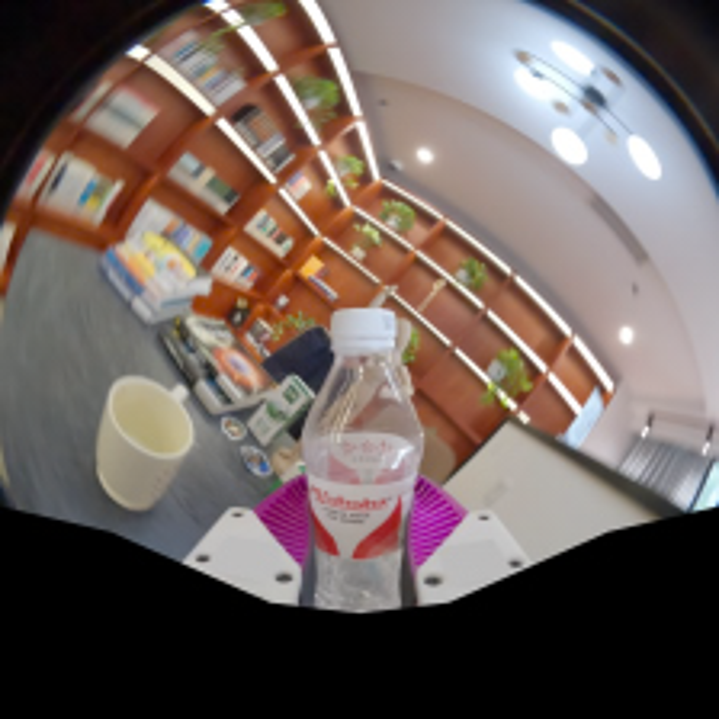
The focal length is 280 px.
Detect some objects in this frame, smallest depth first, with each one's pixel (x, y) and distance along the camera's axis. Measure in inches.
green and white box: [290, 396], 17.9 in
black office chair: [309, 354], 42.2 in
green potted plant: [348, 168], 78.8 in
green potted plant: [508, 373], 83.4 in
green potted plant: [470, 271], 87.5 in
green potted plant: [399, 216], 89.8 in
green potted plant: [412, 348], 91.7 in
green potted plant: [367, 232], 93.9 in
green potted plant: [296, 322], 98.2 in
wooden bookshelf: [312, 255], 100.8 in

